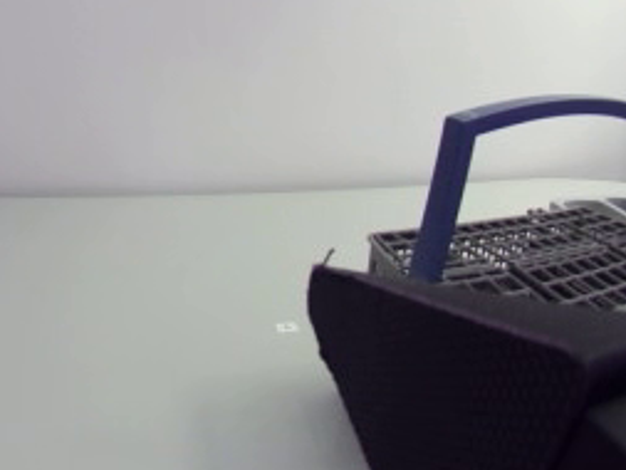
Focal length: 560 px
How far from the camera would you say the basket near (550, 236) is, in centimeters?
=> 37.5
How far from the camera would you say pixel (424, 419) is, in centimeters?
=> 7.9
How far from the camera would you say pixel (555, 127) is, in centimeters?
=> 101.2
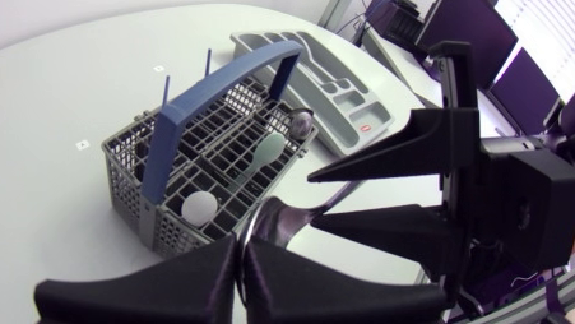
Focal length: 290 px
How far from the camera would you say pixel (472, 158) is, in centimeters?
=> 12.9
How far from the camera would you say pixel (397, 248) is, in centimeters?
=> 14.1
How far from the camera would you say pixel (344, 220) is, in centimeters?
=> 14.8
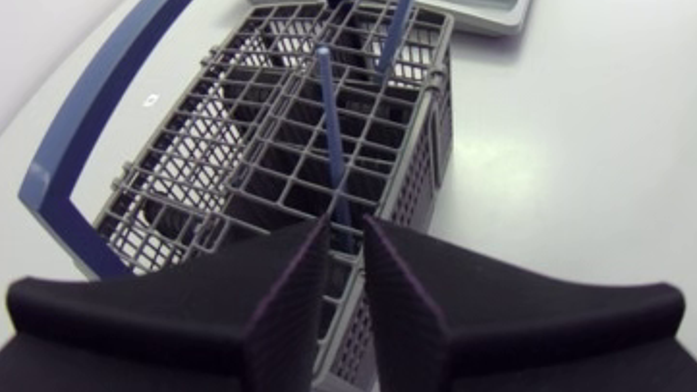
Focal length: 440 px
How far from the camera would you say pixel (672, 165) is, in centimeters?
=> 28.0
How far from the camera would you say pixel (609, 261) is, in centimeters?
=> 26.0
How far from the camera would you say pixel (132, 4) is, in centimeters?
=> 60.4
